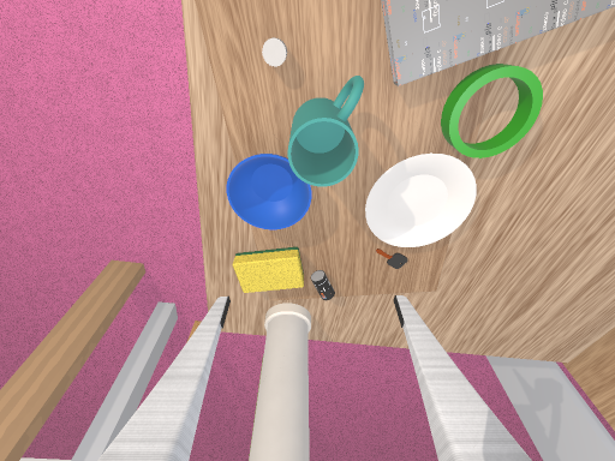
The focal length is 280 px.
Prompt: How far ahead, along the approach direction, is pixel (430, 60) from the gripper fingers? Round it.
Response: The forward offset of pixel (430, 60) from the gripper's fingertips along the gripper's pointing direction is 23 cm.

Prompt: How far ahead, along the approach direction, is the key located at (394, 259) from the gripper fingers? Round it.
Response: The forward offset of the key located at (394, 259) from the gripper's fingertips along the gripper's pointing direction is 24 cm.

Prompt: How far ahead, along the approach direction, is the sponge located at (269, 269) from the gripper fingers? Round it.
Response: The forward offset of the sponge located at (269, 269) from the gripper's fingertips along the gripper's pointing direction is 22 cm.

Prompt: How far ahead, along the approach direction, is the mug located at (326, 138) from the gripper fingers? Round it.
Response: The forward offset of the mug located at (326, 138) from the gripper's fingertips along the gripper's pointing direction is 25 cm.

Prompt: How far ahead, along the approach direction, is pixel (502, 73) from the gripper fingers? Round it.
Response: The forward offset of pixel (502, 73) from the gripper's fingertips along the gripper's pointing direction is 23 cm.

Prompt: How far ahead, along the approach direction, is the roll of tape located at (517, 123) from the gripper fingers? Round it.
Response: The forward offset of the roll of tape located at (517, 123) from the gripper's fingertips along the gripper's pointing direction is 24 cm.

